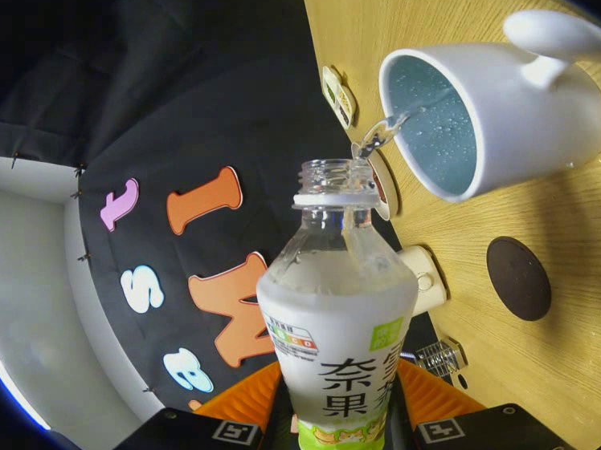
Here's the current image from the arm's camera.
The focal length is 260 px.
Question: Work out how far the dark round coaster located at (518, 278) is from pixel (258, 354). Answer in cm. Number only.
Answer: 75.9

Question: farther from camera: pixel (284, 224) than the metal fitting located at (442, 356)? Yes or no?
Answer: Yes

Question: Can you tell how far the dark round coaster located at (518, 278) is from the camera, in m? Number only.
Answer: 0.197

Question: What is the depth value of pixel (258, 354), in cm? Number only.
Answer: 72.7

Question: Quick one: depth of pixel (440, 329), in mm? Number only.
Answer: 542

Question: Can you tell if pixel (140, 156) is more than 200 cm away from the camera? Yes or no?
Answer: No

